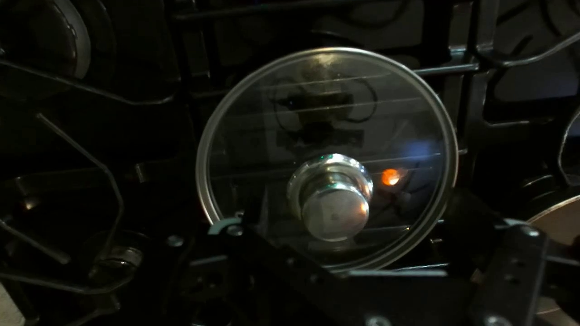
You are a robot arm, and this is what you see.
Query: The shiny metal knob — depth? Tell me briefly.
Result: It's about 20.5 centimeters away.
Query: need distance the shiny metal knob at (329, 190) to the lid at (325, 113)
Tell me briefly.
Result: Straight line: 6.3 centimeters.
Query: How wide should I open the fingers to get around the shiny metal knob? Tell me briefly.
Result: It measures about 5.8 centimeters.
